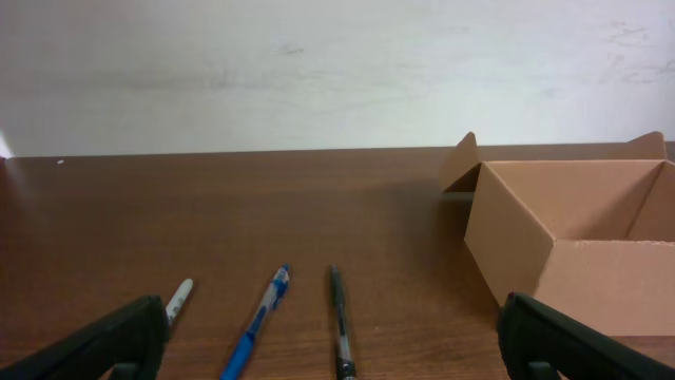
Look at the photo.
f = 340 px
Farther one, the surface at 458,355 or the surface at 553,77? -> The surface at 553,77.
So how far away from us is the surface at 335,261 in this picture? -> 367 millimeters.
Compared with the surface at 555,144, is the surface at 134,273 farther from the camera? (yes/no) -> No.
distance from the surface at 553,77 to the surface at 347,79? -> 356 millimeters.
